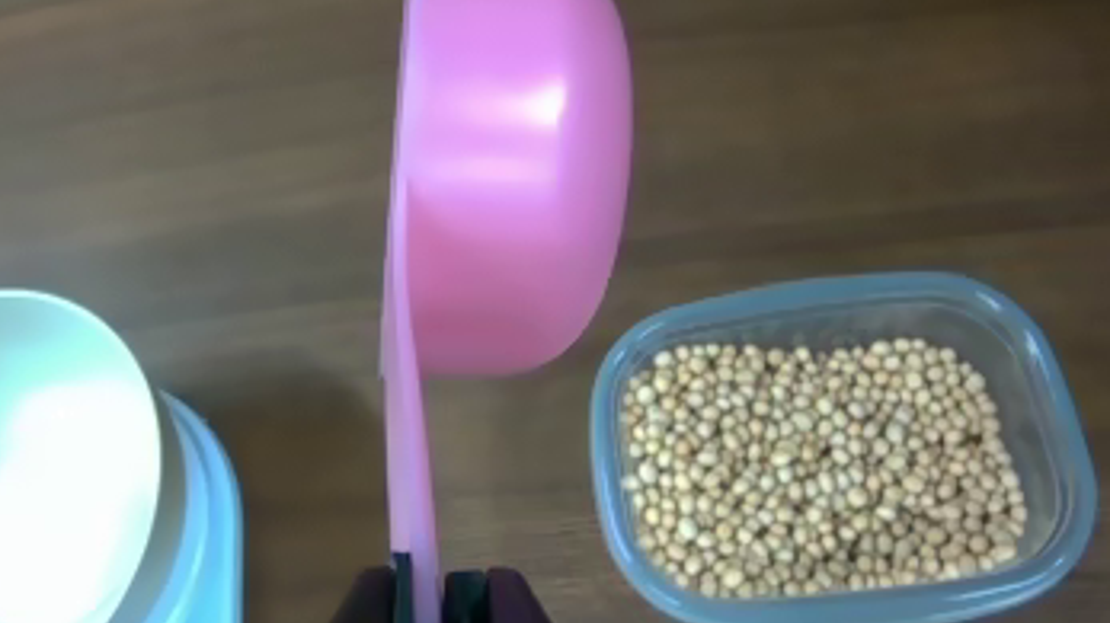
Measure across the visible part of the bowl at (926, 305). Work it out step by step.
Real span ≈ 16.0 cm
Edge pixels: (595, 488), (1080, 427)
Span in pixels = √((1080 − 595)² + (488 − 427)²) = 489 px
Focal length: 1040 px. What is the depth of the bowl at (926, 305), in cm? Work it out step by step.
Depth = focal length × real span / span in pixels = 1040 × 16.0 / 489 = 34.0 cm
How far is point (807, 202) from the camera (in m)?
0.473
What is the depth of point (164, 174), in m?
0.564
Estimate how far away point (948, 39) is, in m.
0.494
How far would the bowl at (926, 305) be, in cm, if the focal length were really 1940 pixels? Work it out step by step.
Depth = focal length × real span / span in pixels = 1940 × 16.0 / 489 = 63.5 cm
